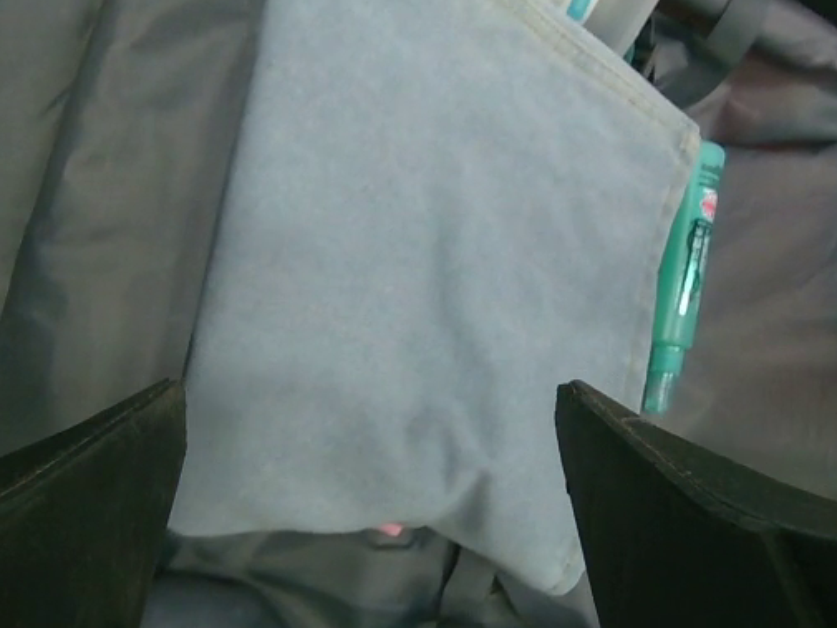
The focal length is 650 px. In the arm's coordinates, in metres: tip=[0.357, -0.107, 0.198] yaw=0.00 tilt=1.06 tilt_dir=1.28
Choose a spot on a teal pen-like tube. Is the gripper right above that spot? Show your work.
Teal pen-like tube: at (683, 267)
Where the gripper would land: (279, 392)
Error right in the image: about 0.278 m
Error up in the image: about 0.074 m
Image right, in the arm's axes = (cos(yaw), sin(yaw)) = (cos(0.00), sin(0.00)) = (1.000, 0.000)
Image up, in the arm's axes = (-sin(yaw), cos(yaw)) = (0.000, 1.000)
Move = error right * image right + error up * image up = 0.278 * (1.000, 0.000) + 0.074 * (0.000, 1.000) = (0.278, 0.074) m
Goal = tip + move = (0.357, -0.107) + (0.278, 0.074) = (0.635, -0.033) m
Length of the move = sqrt(0.278^2 + 0.074^2) = 0.288 m
Lined up (within 0.02 m)? 0.288 >= 0.02, so no
